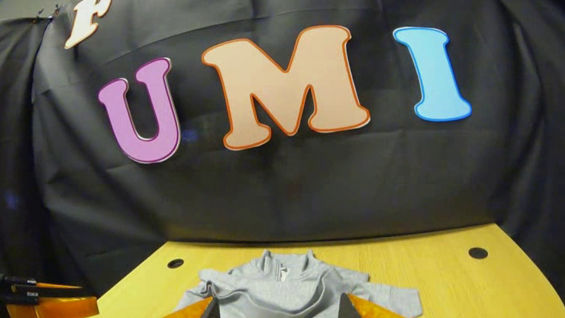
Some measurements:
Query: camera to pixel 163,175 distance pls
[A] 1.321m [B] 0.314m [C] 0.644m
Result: [C] 0.644m
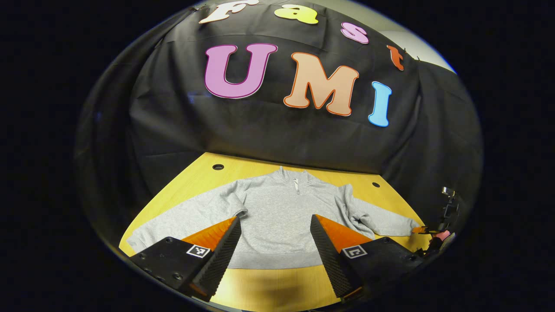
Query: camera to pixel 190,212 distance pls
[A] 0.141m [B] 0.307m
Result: [B] 0.307m
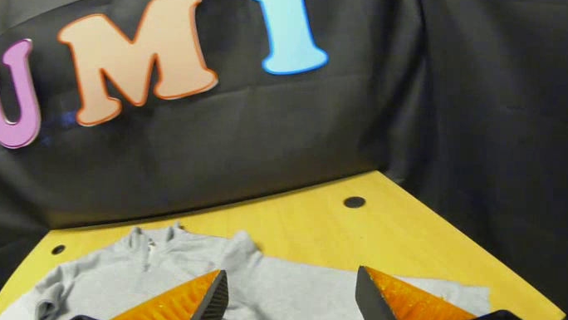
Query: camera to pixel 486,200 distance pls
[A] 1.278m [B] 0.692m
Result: [B] 0.692m
